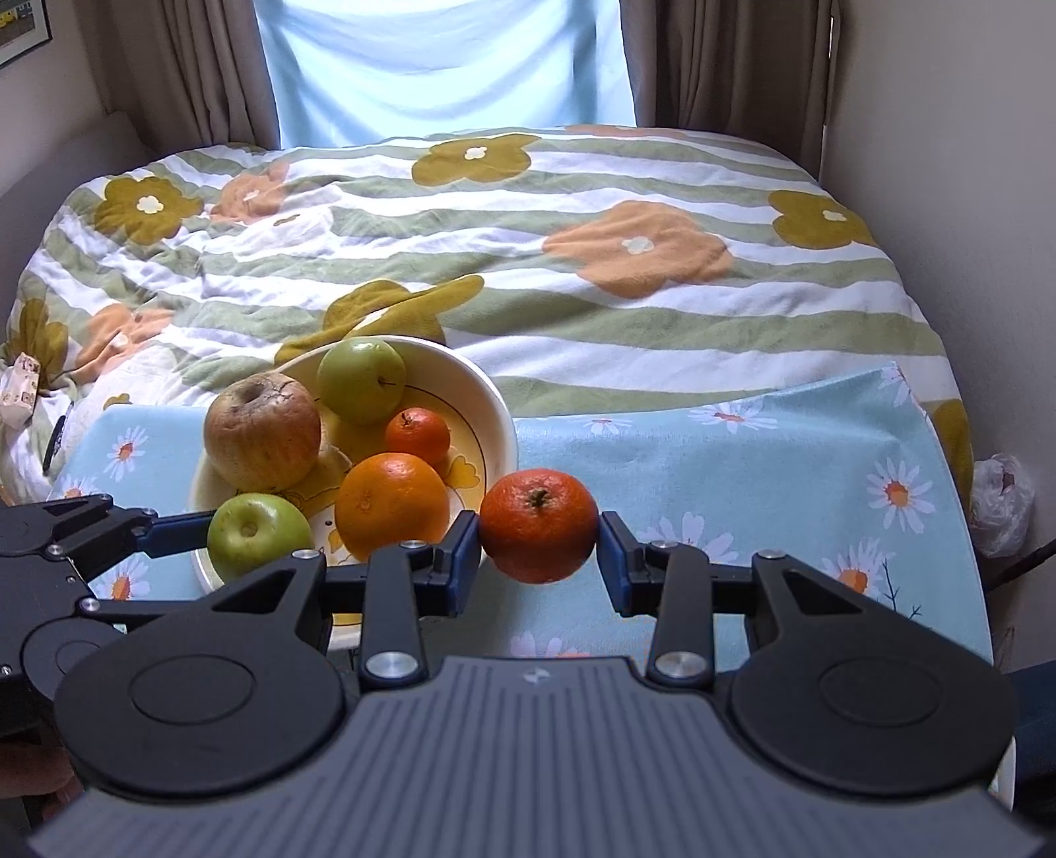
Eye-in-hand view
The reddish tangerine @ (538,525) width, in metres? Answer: 0.033m, roughly.
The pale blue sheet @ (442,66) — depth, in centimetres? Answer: Estimated at 118.9cm.
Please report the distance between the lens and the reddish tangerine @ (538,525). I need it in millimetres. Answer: Depth: 129mm.
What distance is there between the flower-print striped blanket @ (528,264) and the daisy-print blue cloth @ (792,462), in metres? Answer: I get 0.533m.
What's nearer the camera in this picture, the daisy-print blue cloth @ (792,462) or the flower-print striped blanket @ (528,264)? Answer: The daisy-print blue cloth, by the look of it.
